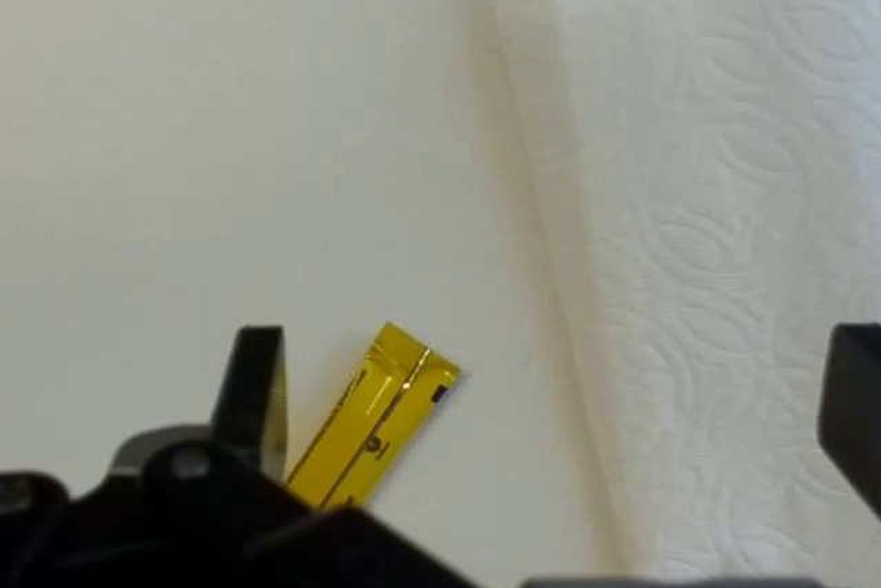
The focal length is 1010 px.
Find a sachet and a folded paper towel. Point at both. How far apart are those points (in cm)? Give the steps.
Sachet: pixel (380, 410), depth ~ 32.7 cm
Folded paper towel: pixel (858, 190), depth ~ 30.3 cm
Gap in the image plane ~ 16.0 cm
Depth gap = 32.7 - 30.3 = 2.4 cm
Total distance = sqrt(gap in the image plane**2 + depth gap**2) = sqrt(16.0**2 + 2.4**2) = 16.2 cm
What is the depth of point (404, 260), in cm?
33.0
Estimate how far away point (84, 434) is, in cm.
33.9
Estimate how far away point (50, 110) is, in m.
0.337
